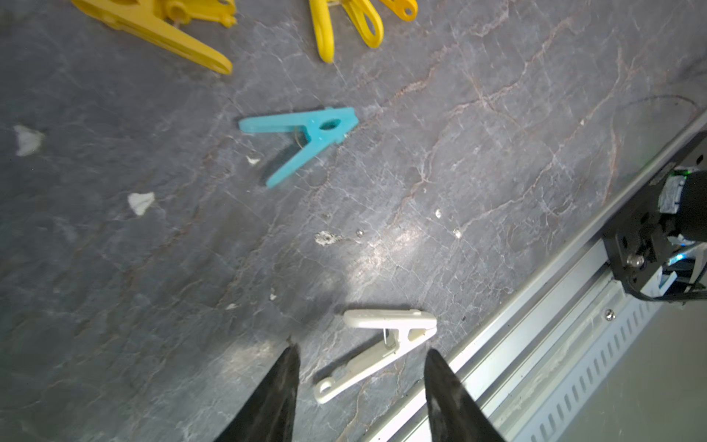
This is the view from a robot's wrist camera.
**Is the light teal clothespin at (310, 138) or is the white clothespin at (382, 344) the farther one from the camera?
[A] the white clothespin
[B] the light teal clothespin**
[A]

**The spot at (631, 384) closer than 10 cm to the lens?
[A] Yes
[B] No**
[B]

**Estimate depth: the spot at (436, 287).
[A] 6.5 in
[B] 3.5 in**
[A]

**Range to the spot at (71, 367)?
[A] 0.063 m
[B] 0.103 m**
[B]

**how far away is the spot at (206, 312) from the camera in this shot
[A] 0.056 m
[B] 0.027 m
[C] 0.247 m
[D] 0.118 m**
[D]

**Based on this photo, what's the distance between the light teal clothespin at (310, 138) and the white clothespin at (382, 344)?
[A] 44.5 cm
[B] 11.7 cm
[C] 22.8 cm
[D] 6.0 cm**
[B]

